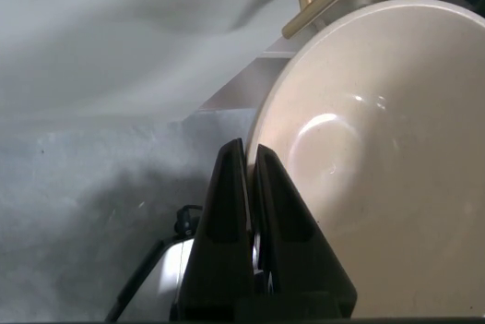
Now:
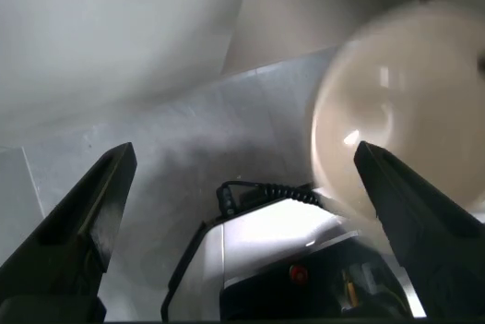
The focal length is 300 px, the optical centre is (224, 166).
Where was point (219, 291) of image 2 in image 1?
[170, 306]
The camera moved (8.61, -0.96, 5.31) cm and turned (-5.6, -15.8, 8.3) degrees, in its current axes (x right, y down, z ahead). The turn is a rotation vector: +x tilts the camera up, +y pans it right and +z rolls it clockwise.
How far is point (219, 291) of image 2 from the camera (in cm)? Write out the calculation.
Match in image 1: (170, 306)
Lens distortion: small
With the camera's turn undone = (170, 306) rotated by (5.6, 15.8, -8.3) degrees = (272, 272)
Shift in x = 272 - 219 = 53 px
Pixels from centre = 272 - 224 = 48 px
Depth = (focal length * move right - pixels from centre * move ahead) / shift = (300 * 8.61 - 48 * 5.31) / 53 = (2583 - 254.88) / 53 = 2328.12 / 53 = 43.9 cm
